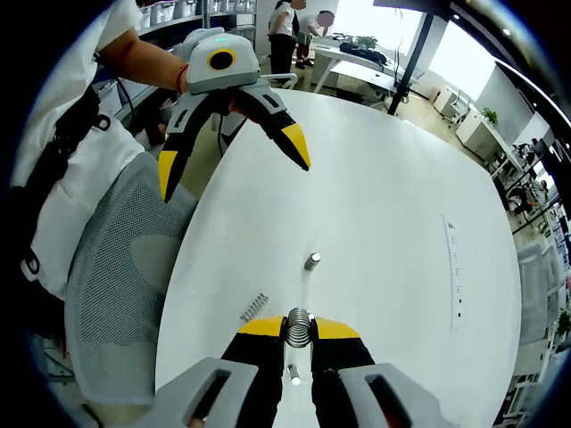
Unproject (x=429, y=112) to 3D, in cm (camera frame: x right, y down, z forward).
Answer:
(283.1, -243.7, 264.2)

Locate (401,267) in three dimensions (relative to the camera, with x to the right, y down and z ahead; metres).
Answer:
(0.203, 0.074, 0.316)

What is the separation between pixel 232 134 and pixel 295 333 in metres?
1.057

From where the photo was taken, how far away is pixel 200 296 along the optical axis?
26.2cm

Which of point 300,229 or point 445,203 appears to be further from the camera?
point 445,203

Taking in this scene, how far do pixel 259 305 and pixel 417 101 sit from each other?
478.1cm

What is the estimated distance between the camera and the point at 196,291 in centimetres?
26.4

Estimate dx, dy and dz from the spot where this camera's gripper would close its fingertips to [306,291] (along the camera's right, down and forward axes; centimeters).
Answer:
(1.5, 3.5, 15.9)

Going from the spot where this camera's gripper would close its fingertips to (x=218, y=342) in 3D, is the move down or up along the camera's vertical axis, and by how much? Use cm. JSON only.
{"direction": "down", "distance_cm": 11.2}

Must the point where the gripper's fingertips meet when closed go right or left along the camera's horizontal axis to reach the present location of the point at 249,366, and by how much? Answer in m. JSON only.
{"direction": "left", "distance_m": 0.020}

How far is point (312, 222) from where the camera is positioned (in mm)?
337

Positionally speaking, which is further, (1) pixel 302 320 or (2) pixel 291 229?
(2) pixel 291 229

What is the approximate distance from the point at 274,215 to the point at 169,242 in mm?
206

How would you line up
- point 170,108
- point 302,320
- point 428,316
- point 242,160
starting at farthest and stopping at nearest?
1. point 170,108
2. point 242,160
3. point 428,316
4. point 302,320

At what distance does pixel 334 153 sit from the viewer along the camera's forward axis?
0.424 m

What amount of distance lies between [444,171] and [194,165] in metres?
1.597

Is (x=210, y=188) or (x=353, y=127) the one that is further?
(x=353, y=127)

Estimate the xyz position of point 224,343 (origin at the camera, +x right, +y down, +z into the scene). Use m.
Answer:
(-0.106, 0.174, 0.235)

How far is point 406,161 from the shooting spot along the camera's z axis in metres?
0.454

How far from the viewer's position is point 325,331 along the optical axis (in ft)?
0.291

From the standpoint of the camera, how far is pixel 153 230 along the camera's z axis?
264mm

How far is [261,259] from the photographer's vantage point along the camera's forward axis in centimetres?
29.9

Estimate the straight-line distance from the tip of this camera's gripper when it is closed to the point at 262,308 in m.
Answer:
0.162

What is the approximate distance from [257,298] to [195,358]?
150 millimetres

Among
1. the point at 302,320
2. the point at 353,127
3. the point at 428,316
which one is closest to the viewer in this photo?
the point at 302,320

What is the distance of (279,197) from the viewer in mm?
353

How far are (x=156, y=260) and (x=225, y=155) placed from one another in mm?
270
